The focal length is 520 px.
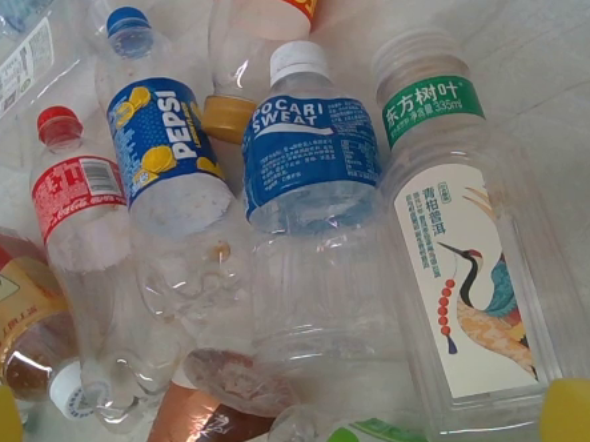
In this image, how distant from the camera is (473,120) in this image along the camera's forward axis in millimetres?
204

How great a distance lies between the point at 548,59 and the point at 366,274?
129 mm

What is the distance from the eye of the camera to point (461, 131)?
0.198m

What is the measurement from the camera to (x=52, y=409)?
1.159ft

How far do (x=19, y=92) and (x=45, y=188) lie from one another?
0.126 metres

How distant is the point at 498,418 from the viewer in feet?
0.530

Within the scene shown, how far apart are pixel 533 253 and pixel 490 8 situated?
0.143 m

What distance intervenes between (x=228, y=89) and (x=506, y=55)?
0.466 ft

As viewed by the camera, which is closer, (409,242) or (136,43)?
(409,242)

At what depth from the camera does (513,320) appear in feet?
0.535

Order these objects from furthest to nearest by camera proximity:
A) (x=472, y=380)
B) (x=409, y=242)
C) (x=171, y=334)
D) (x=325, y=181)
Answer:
(x=171, y=334), (x=325, y=181), (x=409, y=242), (x=472, y=380)

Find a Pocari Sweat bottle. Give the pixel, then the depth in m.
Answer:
[309,157], 0.220 m

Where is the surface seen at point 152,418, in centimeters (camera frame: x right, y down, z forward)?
(-7.9, 10.9, 28.7)

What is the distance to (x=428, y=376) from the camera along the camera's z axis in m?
0.169

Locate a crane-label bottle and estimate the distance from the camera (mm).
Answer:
[476, 277], 171 mm

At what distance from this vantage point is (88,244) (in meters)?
0.312

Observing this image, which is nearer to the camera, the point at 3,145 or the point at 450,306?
the point at 450,306

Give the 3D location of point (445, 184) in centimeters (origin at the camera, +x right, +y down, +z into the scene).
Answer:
(5.2, -1.3, 18.5)

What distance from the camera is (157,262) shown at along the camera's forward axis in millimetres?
289
